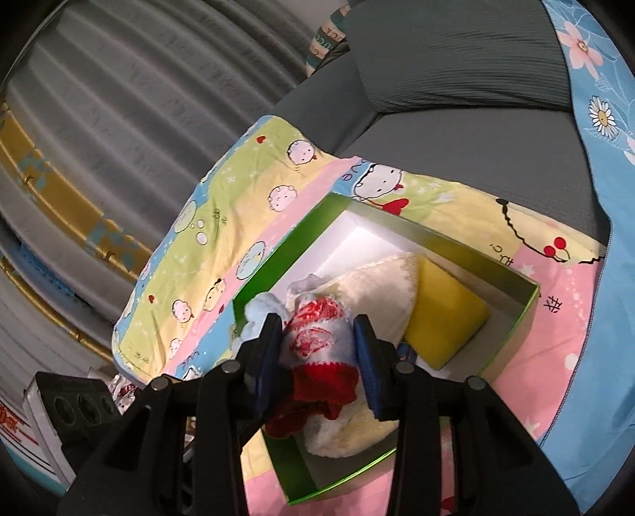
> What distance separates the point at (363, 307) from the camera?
177mm
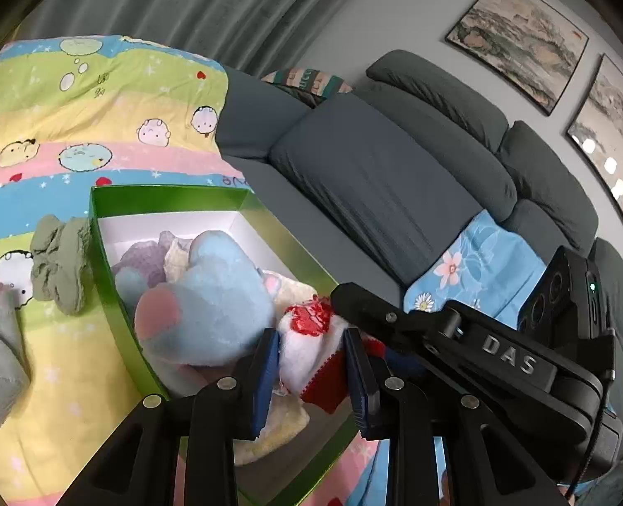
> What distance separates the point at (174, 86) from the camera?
391mm
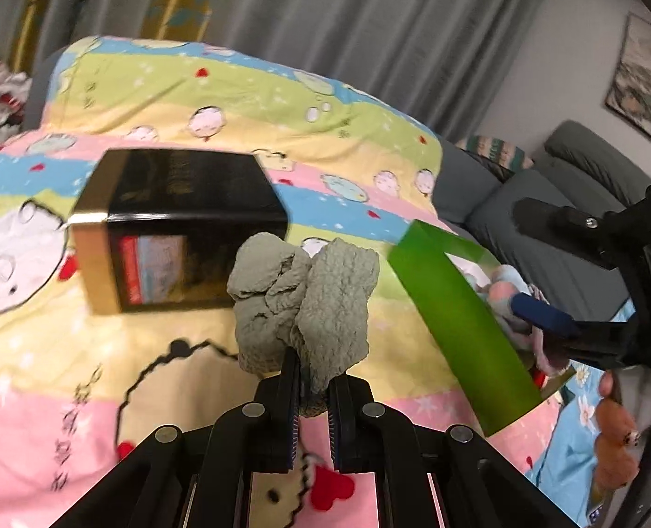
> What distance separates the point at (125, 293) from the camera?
161mm
